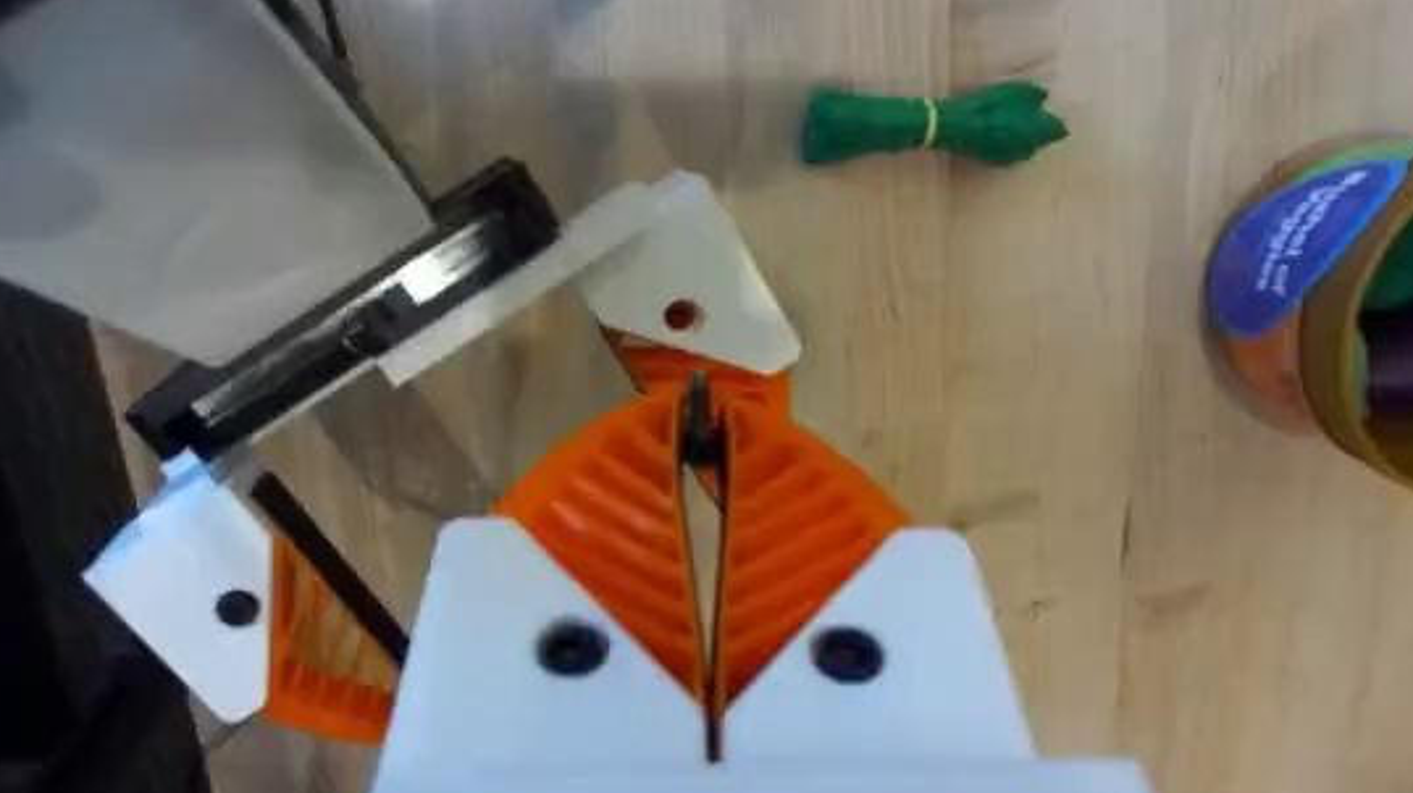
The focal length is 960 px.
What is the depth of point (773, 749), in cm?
12.9
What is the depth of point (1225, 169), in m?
0.42
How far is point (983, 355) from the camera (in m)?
0.43
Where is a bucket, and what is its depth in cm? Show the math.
Location: (1306, 240)
Endpoints: (1359, 145), (1359, 458)
Apparent size = 458 − 145 = 313 px
Actual size ≈ 12.6 cm
Depth = focal length × actual size / apparent size = 960 × 12.6 / 313 = 38.6 cm
